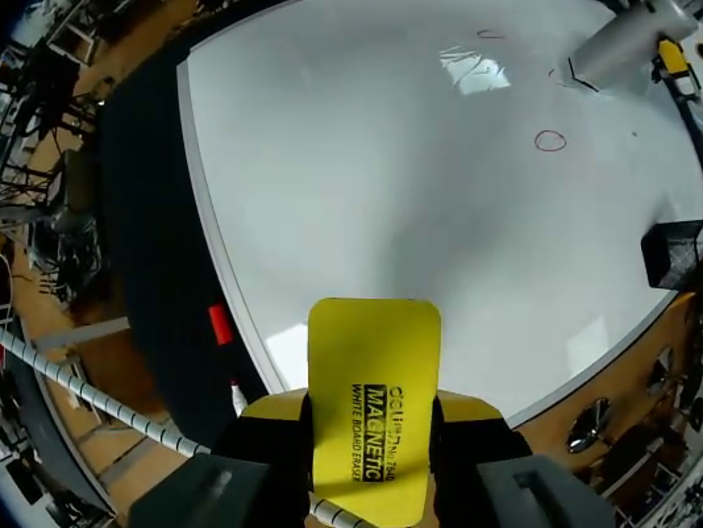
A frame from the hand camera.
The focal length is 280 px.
Prompt: Tell me how far into the scene the yellow eraser located at (374, 406) sits, measured from the camera. No need to be exact. Reply in plain English.
Response: The estimated depth of the yellow eraser located at (374, 406) from the camera is 9 centimetres.

Prompt: Give me the range from the camera to pixel (468, 233). No need to be exact. Reply in plain English.
Response: The image puts pixel (468, 233) at a depth of 23 centimetres.

Prompt: Could you estimate how far pixel (212, 336) is from the camera? No need to be exact. Reply in plain English.
Response: The estimated depth of pixel (212, 336) from the camera is 25 centimetres.

Prompt: How much distance lies between pixel (377, 125) and the yellow eraser located at (374, 406), point to point? No need to be exact. Reply in plain English.
Response: Between pixel (377, 125) and the yellow eraser located at (374, 406), the distance is 23 centimetres.

Prompt: Report the depth value at pixel (202, 107). No need to be exact. Reply in plain English.
Response: The image puts pixel (202, 107) at a depth of 25 centimetres.

Prompt: Checking: how far is pixel (377, 125) from my camera right now? No need to be exact. Reply in plain English.
Response: The distance from the camera to pixel (377, 125) is 23 centimetres.

